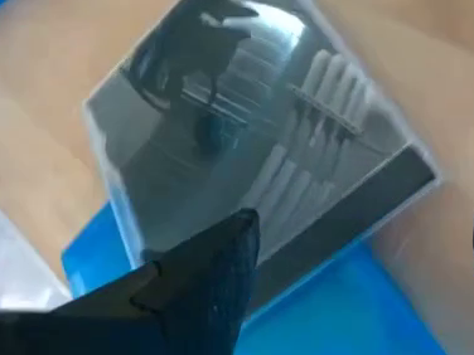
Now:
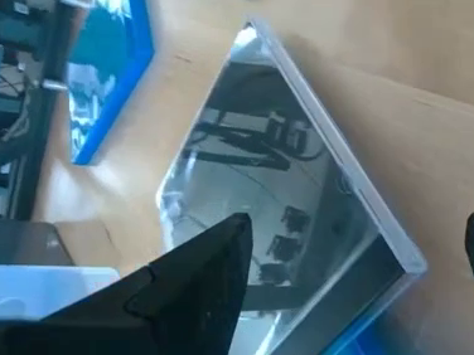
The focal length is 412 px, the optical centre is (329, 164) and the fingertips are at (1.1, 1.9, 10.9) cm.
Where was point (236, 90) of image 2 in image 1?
[215, 0]
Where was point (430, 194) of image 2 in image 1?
[428, 127]
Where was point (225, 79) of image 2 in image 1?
out of view
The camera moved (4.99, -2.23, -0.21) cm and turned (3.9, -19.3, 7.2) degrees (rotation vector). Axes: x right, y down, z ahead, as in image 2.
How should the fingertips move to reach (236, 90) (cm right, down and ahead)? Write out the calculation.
In image 1: (215, 0)
Lens distortion: small
Without the rotation = (215, 0) rotated by (-3.9, 19.3, -7.2) degrees = (341, 44)
Parallax in x = 341 - 236 = 105 px
Pixels from centre = 341 - 329 = 12 px
Depth = (focal length × move right - pixels from centre × move ahead) / parallax = (412 × 4.99 - 12 × (-0.21)) / 105 = (2055.88 - (-2.52)) / 105 = 2058.4 / 105 = 19.6 cm
Right of the camera = (x - centre x) × depth / focal length = (236 - 329) × 19.6 / 412 = -4.4 cm
Down from the camera = (y - centre y) × depth / focal length = (90 - 164) × 19.6 / 412 = -3.5 cm
Offset = (right, down, depth) - fingertips = (-4.4, -3.5, 19.6) - (1.1, 1.9, 10.9) = (-5.5, -5.4, 8.7) cm
Would closing now pinch that exact spot? no
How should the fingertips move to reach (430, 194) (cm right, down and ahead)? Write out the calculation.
In image 1: (428, 127)
Lens distortion: small
Without the rotation = (428, 127) rotated by (-3.9, 19.3, -7.2) degrees = (588, 128)
Parallax in x = 588 - 430 = 158 px
Pixels from centre = 588 - 329 = 259 px
Depth = (focal length × move right - pixels from centre × move ahead) / parallax = (412 × 4.99 - 259 × (-0.21)) / 158 = (2055.88 - (-54.39)) / 158 = 2110.27 / 158 = 13.4 cm
Right of the camera = (x - centre x) × depth / focal length = (430 - 329) × 13.4 / 412 = 3.3 cm
Down from the camera = (y - centre y) × depth / focal length = (194 - 164) × 13.4 / 412 = 1.0 cm
Offset = (right, down, depth) - fingertips = (3.3, 1.0, 13.4) - (1.1, 1.9, 10.9) = (2.2, -0.9, 2.5) cm
Would closing now pinch that exact spot? no
